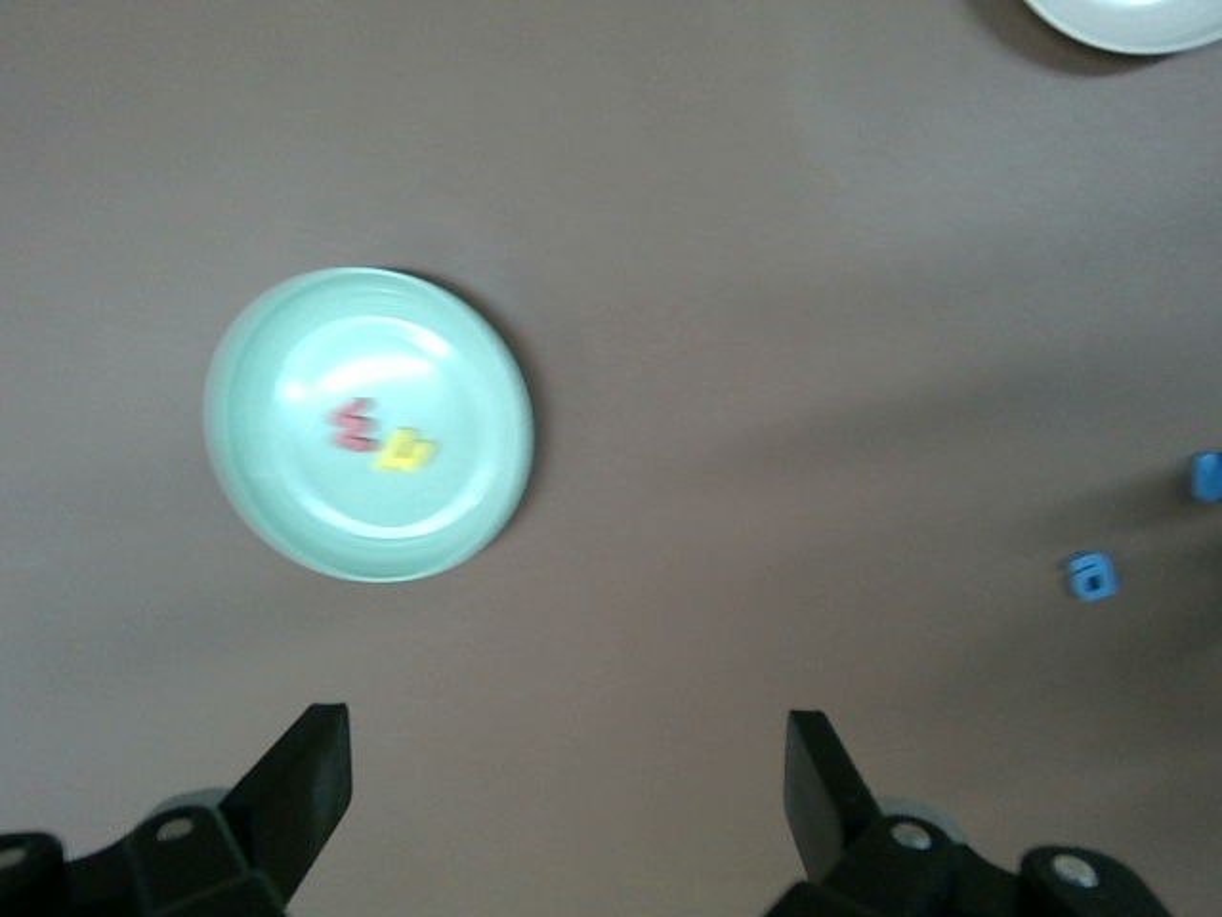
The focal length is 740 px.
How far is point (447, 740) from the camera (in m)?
0.537
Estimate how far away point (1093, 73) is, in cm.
43.2
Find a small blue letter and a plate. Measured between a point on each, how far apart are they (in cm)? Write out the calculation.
Small blue letter: at (1093, 574), depth ≈ 48.9 cm
Plate: at (371, 430), depth ≈ 48.2 cm
Difference in the image plane ≈ 48.6 cm
Depth difference = 48.9 - 48.2 = 0.7 cm
Total distance = sqrt(difference in the image plane^2 + depth difference^2) = sqrt(48.6^2 + 0.7^2) = 48.6 cm
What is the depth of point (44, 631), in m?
0.529
